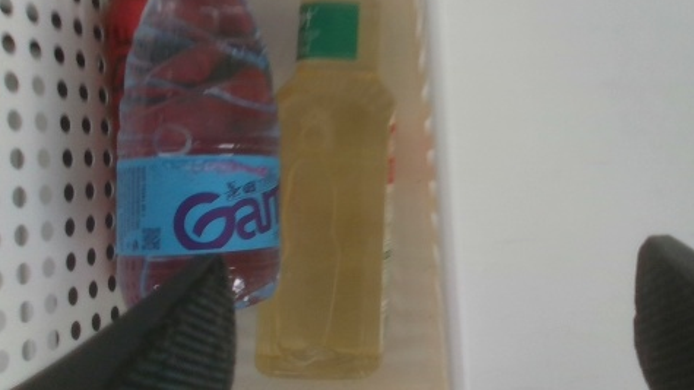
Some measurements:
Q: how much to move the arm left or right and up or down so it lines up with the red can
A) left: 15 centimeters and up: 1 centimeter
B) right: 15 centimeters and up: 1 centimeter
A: A
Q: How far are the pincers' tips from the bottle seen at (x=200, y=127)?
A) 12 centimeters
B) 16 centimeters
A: B
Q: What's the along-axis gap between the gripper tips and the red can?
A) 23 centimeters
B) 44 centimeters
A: A
